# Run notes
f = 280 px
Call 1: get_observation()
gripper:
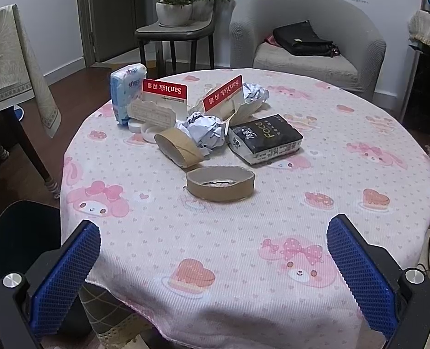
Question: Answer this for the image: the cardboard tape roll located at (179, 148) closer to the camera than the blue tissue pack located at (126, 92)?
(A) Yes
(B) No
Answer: (A) Yes

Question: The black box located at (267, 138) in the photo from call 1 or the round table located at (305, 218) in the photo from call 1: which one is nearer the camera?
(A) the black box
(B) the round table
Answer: (B) the round table

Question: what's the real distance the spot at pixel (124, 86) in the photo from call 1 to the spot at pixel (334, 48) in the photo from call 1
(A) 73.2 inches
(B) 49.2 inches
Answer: (B) 49.2 inches

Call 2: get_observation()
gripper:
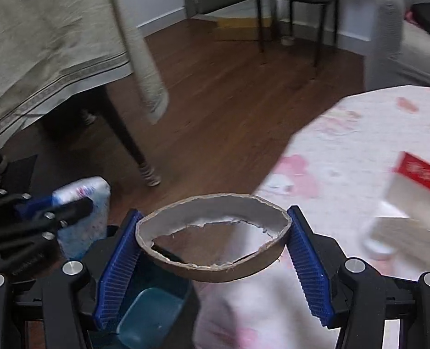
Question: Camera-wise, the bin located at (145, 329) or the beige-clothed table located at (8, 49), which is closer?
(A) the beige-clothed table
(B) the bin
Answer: (A) the beige-clothed table

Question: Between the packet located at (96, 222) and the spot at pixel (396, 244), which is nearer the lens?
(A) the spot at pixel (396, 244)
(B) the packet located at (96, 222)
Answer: (A) the spot at pixel (396, 244)

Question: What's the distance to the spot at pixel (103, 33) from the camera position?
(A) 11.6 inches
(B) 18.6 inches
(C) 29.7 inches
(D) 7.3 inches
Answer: (B) 18.6 inches

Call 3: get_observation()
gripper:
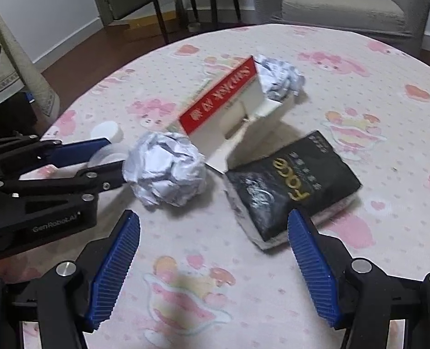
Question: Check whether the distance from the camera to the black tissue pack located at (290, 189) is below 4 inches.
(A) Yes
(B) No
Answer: (B) No

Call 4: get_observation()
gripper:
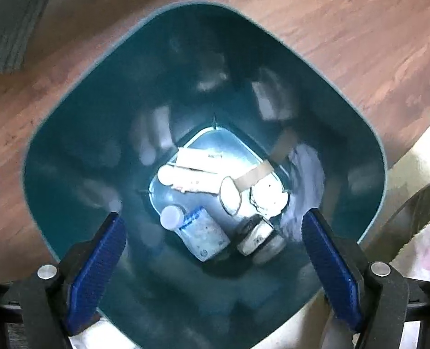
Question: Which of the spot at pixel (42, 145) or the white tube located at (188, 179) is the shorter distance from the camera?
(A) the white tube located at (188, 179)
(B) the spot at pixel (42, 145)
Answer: (B) the spot at pixel (42, 145)

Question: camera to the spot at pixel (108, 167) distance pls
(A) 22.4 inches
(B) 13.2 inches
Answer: (B) 13.2 inches

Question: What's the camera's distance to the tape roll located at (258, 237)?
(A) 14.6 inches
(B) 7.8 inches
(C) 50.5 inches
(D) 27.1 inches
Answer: (A) 14.6 inches

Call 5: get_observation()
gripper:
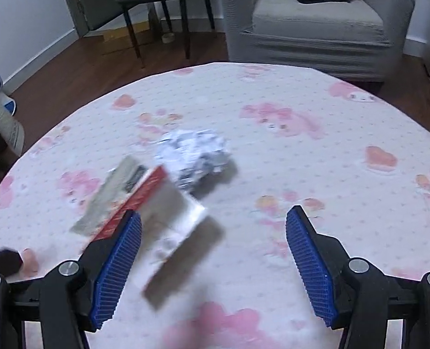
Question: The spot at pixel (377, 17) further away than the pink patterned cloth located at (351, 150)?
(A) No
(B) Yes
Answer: (B) Yes

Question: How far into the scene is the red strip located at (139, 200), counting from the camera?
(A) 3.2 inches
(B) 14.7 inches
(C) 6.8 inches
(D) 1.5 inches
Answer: (C) 6.8 inches

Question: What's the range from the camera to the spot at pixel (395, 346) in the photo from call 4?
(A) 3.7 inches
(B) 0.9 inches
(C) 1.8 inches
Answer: (C) 1.8 inches

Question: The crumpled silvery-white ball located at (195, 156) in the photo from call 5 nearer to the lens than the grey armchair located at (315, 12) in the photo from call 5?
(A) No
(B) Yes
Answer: (B) Yes

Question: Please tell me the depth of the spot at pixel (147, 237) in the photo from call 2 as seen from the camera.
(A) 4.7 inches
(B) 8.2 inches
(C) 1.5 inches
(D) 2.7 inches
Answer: (A) 4.7 inches

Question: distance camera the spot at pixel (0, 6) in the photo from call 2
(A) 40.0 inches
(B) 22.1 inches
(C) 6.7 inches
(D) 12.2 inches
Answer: (D) 12.2 inches

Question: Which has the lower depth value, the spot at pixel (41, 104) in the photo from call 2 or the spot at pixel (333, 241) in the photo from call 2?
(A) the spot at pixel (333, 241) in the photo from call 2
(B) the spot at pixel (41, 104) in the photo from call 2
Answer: (A) the spot at pixel (333, 241) in the photo from call 2

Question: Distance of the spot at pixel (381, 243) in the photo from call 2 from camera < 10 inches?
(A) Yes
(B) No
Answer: (A) Yes

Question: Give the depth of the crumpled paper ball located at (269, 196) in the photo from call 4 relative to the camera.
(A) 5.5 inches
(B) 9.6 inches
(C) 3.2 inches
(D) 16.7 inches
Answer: (D) 16.7 inches

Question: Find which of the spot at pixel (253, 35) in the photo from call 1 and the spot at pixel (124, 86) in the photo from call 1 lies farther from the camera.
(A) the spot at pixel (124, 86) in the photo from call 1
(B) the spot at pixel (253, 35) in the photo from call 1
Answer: (B) the spot at pixel (253, 35) in the photo from call 1

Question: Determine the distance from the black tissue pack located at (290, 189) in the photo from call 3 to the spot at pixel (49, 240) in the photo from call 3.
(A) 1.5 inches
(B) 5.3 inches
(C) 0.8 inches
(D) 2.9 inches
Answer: (B) 5.3 inches

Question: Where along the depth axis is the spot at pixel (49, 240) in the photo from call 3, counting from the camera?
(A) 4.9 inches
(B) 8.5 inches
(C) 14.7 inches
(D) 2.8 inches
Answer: (A) 4.9 inches

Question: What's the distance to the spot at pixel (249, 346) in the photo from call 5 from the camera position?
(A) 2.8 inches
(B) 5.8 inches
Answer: (B) 5.8 inches

